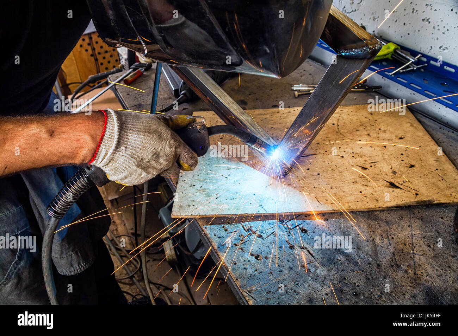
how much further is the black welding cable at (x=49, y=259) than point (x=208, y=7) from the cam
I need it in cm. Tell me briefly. Around 25.1 cm, I think.
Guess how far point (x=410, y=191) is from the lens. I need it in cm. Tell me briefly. Roughly 65.6 cm.
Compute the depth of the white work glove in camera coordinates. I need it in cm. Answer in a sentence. The depth is 54.8 cm.
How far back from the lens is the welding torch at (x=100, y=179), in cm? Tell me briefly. Roughly 56.2 cm.
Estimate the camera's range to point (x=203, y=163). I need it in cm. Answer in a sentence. Its depth is about 76.3 cm.
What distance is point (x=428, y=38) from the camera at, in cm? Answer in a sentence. It's roughly 82.8 cm from the lens.
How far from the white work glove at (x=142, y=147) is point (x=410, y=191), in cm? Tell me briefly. Around 48.2 cm.
